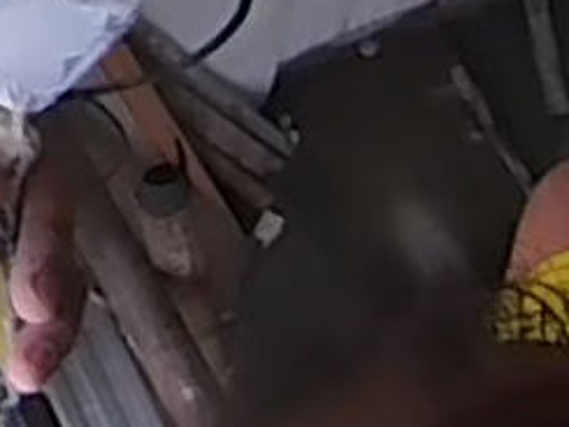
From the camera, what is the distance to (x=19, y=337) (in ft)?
1.416

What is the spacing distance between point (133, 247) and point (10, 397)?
0.824 meters

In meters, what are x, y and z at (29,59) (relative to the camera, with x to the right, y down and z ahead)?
(-0.080, -0.048, 0.449)

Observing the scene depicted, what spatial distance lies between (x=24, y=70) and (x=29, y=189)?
0.122 ft

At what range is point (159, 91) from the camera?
2.769 metres

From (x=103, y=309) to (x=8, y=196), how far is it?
2.744 feet

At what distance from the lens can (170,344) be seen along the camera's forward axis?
1.263 m

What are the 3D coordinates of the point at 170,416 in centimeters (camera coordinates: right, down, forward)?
(-9.9, 17.6, 127.0)

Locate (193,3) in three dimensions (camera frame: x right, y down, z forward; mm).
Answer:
(-165, -386, 2663)

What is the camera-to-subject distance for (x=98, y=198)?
1249 mm

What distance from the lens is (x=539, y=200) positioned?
0.900 metres

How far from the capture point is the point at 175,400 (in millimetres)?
1269

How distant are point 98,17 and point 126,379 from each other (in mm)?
847

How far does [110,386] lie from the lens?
4.149 feet

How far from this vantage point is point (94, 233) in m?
1.239

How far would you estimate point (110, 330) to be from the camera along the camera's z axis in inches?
49.98
